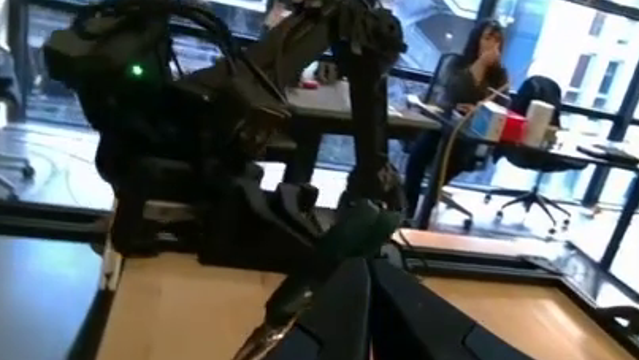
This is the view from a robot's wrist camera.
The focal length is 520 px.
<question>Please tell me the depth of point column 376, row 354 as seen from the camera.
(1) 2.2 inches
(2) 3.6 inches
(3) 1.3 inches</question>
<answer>(2) 3.6 inches</answer>
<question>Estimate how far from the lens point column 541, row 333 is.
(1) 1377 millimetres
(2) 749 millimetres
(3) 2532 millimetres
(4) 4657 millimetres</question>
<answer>(2) 749 millimetres</answer>
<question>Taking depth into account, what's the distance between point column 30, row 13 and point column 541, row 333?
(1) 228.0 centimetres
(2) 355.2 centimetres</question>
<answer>(2) 355.2 centimetres</answer>
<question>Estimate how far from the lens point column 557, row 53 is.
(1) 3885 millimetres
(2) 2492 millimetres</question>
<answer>(1) 3885 millimetres</answer>
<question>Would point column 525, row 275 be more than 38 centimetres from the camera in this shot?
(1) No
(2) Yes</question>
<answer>(2) Yes</answer>
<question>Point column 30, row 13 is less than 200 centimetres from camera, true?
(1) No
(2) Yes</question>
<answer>(1) No</answer>
